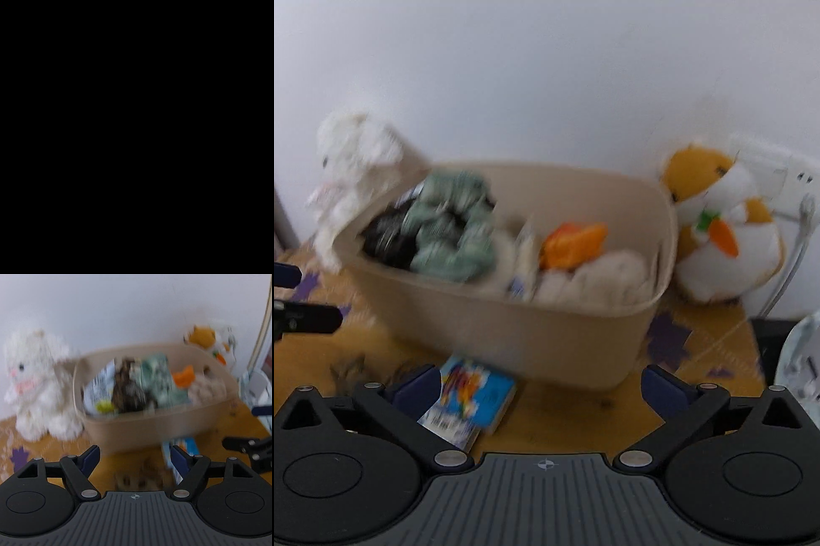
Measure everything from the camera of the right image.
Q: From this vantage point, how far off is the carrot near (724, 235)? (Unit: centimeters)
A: approx. 28.2 centimeters
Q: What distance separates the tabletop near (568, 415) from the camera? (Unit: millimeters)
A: approx. 252 millimeters
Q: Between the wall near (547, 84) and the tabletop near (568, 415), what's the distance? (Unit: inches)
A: approx. 13.6 inches
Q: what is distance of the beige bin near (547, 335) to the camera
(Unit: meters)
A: approx. 0.205 meters
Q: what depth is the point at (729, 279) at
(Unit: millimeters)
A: approx. 297 millimeters
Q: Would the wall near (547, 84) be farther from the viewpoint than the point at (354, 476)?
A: yes
